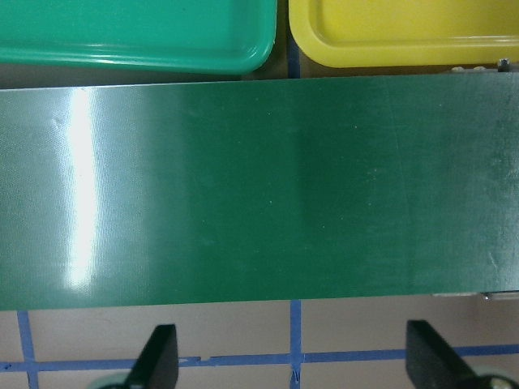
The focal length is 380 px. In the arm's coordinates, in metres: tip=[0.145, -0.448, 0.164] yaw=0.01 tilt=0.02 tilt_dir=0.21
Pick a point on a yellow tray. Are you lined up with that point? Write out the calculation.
Yellow tray: at (339, 32)
Spot straight below the gripper: (276, 262)
Offset right in the image ~ 0.057 m
Offset up in the image ~ 0.168 m
Image right, in the arm's axes = (cos(yaw), sin(yaw)) = (cos(0.01), sin(0.01)) = (1.000, 0.010)
Image up, in the arm's axes = (-sin(yaw), cos(yaw)) = (-0.010, 1.000)
Move = offset right * image right + offset up * image up = 0.057 * (1.000, 0.010) + 0.168 * (-0.010, 1.000) = (0.055, 0.169) m
Target = tip + move = (0.145, -0.448) + (0.055, 0.169) = (0.200, -0.279) m
Distance to move = sqrt(0.055**2 + 0.169**2) = 0.178 m
Lined up (within 0.02 m)? 0.178 >= 0.02, so no
